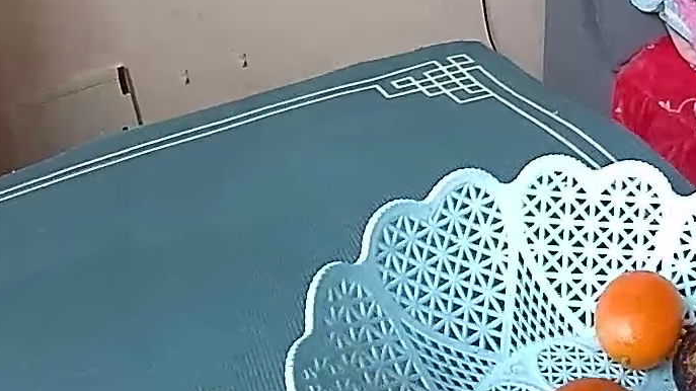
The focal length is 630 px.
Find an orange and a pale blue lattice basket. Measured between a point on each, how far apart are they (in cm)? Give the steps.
Orange: at (642, 308), depth ≈ 23.4 cm
Pale blue lattice basket: at (428, 354), depth ≈ 24.4 cm
Offset across the image ≈ 8.7 cm
Depth offset = 24.4 − 23.4 = 1.0 cm
Distance = √(offset across the image² + depth offset²) = √(8.7² + 1.0²) = 8.8 cm
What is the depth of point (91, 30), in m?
1.176
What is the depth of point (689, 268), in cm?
26.0
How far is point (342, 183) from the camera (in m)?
0.368
